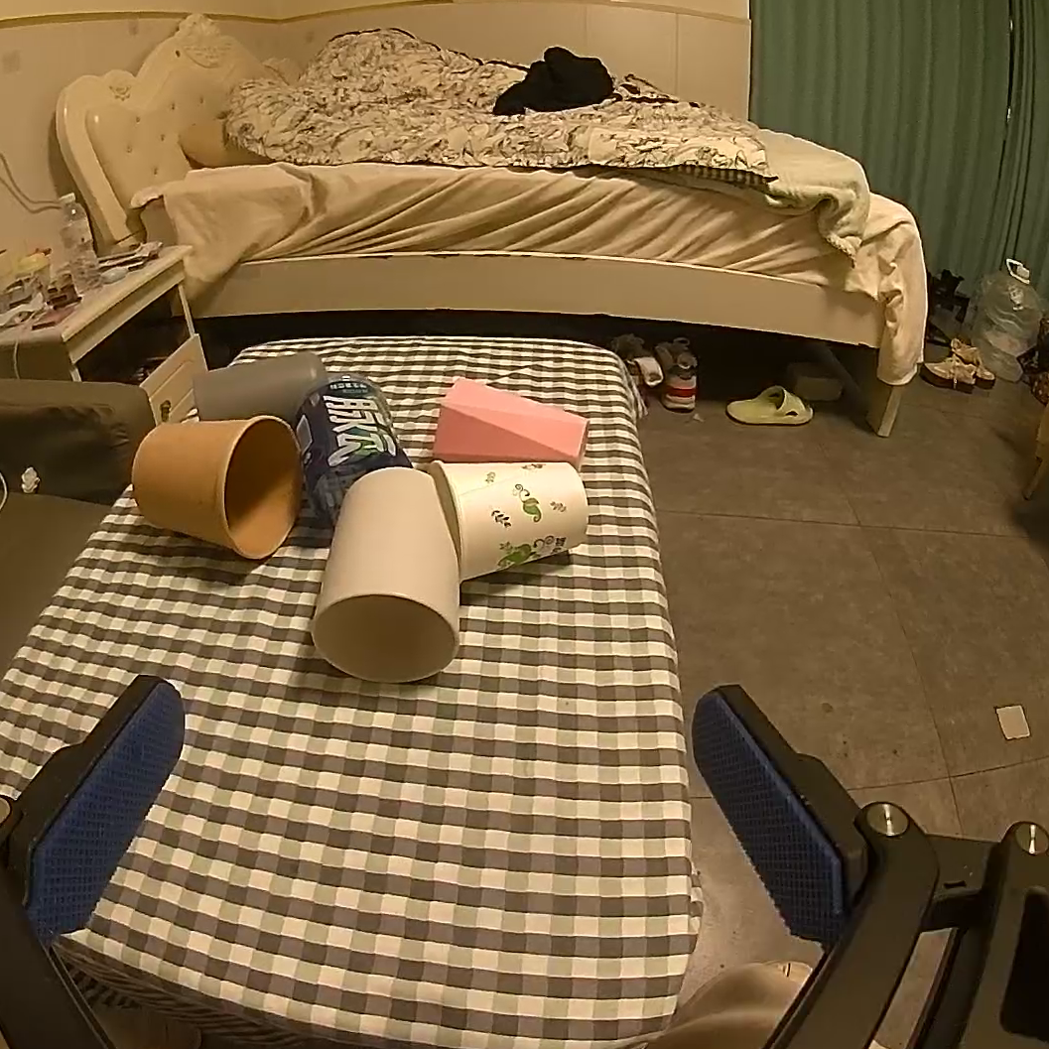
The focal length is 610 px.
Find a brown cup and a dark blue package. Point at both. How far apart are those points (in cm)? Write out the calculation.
Brown cup: pixel (219, 486), depth ~ 32.8 cm
Dark blue package: pixel (348, 442), depth ~ 35.9 cm
Offset across the image ~ 7.5 cm
Depth offset = 35.9 - 32.8 = 3.1 cm
Straight-line distance = sqrt(offset across the image**2 + depth offset**2) = sqrt(7.5**2 + 3.1**2) = 8.1 cm
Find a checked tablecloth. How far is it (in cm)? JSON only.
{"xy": [403, 834], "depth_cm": 24.3}
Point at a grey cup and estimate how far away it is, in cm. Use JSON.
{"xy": [254, 384], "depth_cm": 43.0}
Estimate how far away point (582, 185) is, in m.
1.129
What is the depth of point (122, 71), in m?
1.199
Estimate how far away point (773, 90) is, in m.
1.942
